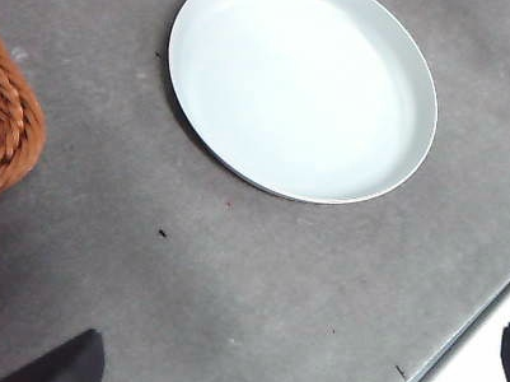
[request] Relative to the gripper's current aim, how far over and up or down is the plate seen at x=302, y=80 (centimeters)? Just the number. Count right and down as positive.
[reply] -0.3, -1.1
[request] How far forward until the jaws are level with the plate (centimeters)? Just the number.
[reply] 29.8
